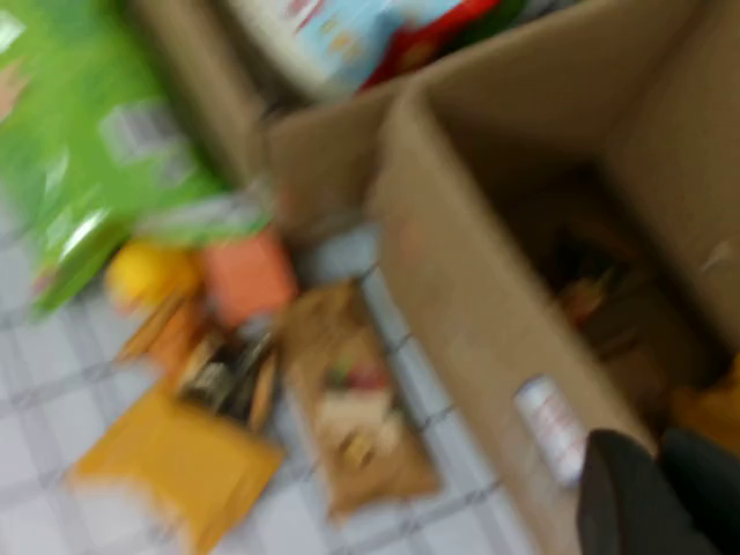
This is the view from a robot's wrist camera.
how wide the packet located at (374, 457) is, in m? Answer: 0.053 m.
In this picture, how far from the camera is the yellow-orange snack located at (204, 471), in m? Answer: 0.352 m.
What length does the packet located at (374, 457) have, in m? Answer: 0.120 m.
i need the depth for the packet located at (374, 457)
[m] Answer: 0.372 m.
